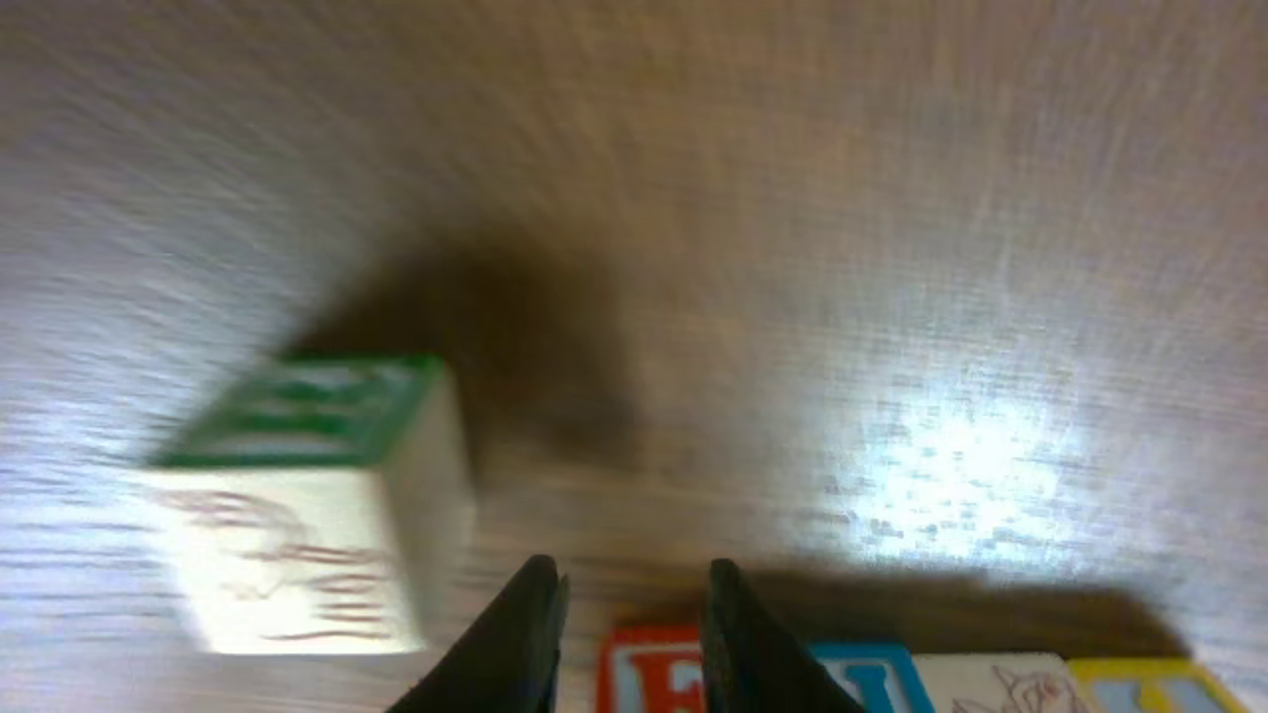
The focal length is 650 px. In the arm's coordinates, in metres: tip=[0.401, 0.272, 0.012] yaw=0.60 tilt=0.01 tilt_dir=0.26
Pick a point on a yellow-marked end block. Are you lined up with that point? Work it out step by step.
Yellow-marked end block: pixel (1130, 684)
Going straight down, the gripper lands at: (626, 513)
Gap right in the picture: about 0.098 m
Gap up in the picture: about -0.038 m
Picture right, in the arm's axes = (cos(yaw), sin(yaw)) = (cos(0.60), sin(0.60)) = (0.825, 0.565)
Picture up, in the arm's axes = (-sin(yaw), cos(yaw)) = (-0.565, 0.825)
Move = gap right * picture right + gap up * picture up = 0.098 * (0.825, 0.565) + (-0.038) * (-0.565, 0.825) = (0.102, 0.024) m
New position = tip + move = (0.401, 0.272) + (0.102, 0.024) = (0.503, 0.296) m
Distance to move = sqrt(0.102^2 + 0.024^2) = 0.105 m
Lined up (within 0.02 m)? 0.105 >= 0.02, so no
